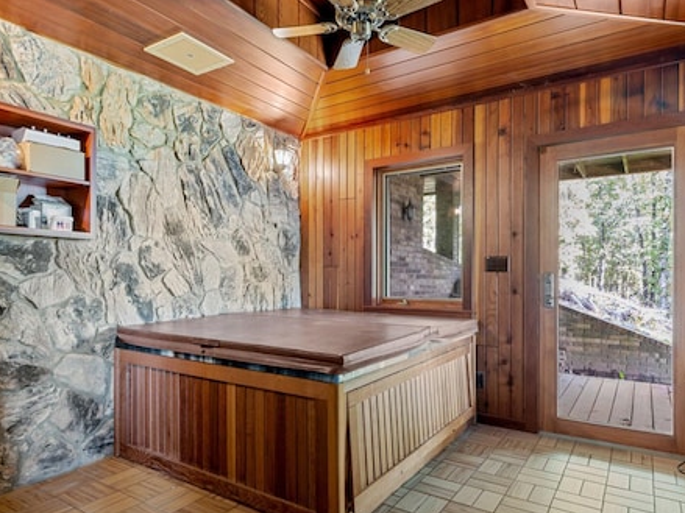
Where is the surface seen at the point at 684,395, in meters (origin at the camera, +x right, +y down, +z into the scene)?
(2.15, 0.88, 2.79)

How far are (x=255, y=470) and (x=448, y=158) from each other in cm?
278

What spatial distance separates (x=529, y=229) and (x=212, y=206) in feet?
7.96

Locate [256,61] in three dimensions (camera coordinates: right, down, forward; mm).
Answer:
(-611, -1382, 3306)

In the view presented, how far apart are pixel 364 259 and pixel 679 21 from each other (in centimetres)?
264

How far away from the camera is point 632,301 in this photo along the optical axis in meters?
3.05

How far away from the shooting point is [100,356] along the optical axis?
281 centimetres

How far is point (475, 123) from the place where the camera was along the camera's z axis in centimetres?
362

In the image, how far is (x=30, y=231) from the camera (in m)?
2.43

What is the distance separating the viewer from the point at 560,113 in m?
3.26

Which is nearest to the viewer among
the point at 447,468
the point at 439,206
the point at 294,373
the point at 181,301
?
the point at 294,373

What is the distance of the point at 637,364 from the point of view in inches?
121

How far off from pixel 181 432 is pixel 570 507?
209cm

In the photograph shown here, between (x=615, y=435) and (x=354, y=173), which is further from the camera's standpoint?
(x=354, y=173)

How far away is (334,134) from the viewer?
4.39 m

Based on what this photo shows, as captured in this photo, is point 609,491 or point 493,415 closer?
point 609,491

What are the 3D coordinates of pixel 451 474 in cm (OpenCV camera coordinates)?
(64, 128, 258)

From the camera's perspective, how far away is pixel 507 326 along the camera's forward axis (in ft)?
11.1

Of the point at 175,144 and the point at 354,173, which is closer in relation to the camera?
the point at 175,144

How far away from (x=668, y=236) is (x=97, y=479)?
380 centimetres

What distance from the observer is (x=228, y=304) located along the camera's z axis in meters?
3.71

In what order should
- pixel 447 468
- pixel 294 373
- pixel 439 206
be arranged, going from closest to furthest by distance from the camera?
pixel 294 373, pixel 447 468, pixel 439 206

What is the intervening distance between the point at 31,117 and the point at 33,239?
656mm
